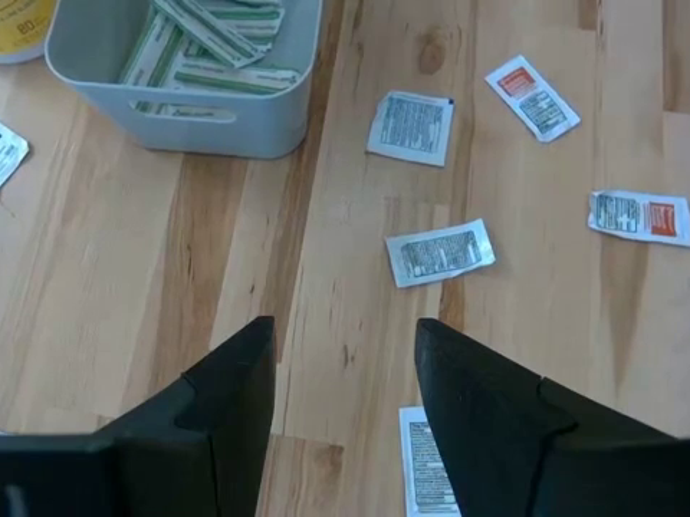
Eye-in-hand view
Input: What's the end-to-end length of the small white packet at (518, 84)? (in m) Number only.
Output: 0.061
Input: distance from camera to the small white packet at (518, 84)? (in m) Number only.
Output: 0.312
